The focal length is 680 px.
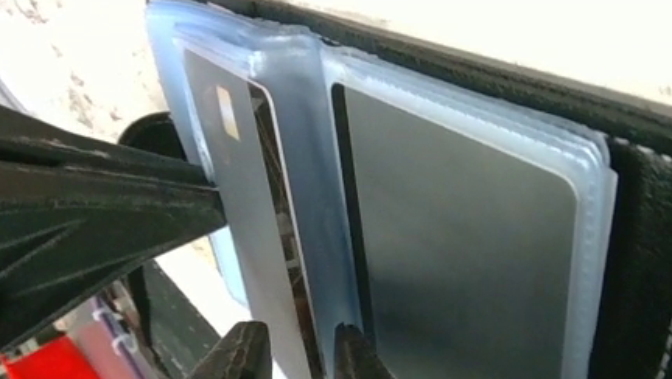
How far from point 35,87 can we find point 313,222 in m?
0.319

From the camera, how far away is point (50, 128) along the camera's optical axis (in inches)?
6.52

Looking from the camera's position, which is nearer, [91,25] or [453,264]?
[453,264]

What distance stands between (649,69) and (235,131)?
3.50 inches

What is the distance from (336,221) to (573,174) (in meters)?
0.064

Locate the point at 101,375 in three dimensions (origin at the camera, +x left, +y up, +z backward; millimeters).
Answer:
(264, -209, -738)

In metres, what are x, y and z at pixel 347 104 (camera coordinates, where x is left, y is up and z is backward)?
(-0.002, 0.015, -0.122)

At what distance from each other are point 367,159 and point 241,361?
0.042 metres

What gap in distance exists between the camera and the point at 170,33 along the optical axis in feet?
0.529

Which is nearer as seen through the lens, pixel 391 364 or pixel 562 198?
pixel 562 198

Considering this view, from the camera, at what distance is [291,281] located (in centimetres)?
15.0

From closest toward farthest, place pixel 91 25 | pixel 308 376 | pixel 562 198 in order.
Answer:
1. pixel 562 198
2. pixel 308 376
3. pixel 91 25

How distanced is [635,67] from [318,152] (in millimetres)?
67

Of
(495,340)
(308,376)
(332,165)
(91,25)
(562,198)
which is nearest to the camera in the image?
(562,198)

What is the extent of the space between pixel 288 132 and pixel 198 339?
8.00 inches

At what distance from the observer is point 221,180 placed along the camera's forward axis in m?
0.166

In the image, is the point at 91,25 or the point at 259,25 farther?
the point at 91,25

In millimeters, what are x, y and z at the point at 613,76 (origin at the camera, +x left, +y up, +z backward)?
(-34, 14, -85)

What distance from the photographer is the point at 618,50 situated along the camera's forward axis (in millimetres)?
83

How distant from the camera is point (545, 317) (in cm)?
9.9

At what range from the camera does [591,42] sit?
0.281 ft

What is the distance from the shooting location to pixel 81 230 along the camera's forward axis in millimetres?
166

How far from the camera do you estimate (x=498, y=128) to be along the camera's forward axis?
94 millimetres
